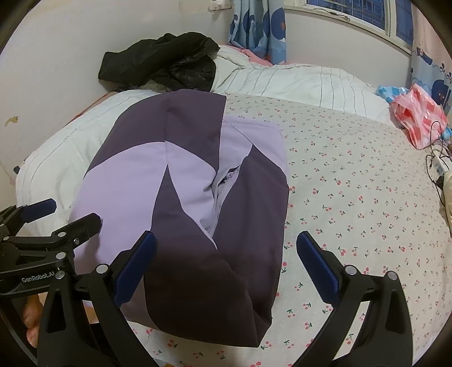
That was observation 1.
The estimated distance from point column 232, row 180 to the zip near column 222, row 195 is 2.3 centimetres.
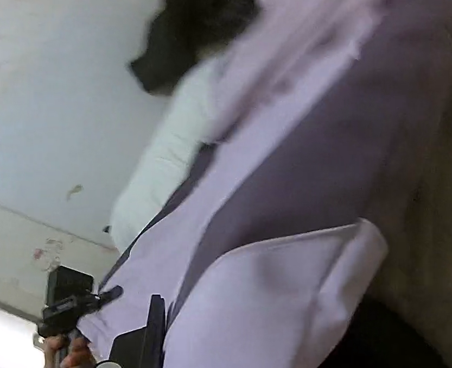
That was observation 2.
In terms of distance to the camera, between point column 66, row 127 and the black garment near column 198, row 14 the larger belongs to point column 66, row 127.
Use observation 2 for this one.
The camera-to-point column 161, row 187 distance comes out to 72.8 centimetres.
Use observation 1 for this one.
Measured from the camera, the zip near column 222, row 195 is 18.3 centimetres away.
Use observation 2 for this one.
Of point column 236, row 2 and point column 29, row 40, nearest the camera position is point column 236, row 2.
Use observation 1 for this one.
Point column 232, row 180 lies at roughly 19.6 centimetres from the camera.
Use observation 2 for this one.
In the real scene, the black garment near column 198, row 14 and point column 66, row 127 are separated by 57.7 centimetres, point to point.
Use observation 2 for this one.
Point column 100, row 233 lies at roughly 106.3 centimetres from the camera.
